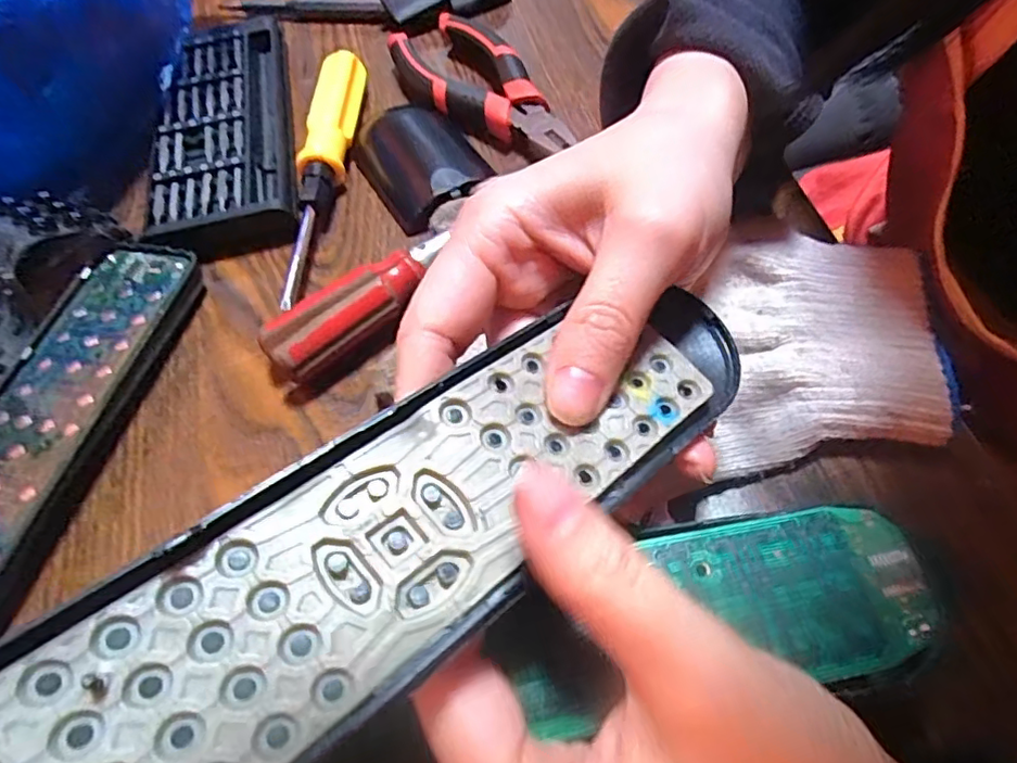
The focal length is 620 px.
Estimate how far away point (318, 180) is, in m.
0.27
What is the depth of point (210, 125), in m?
0.29
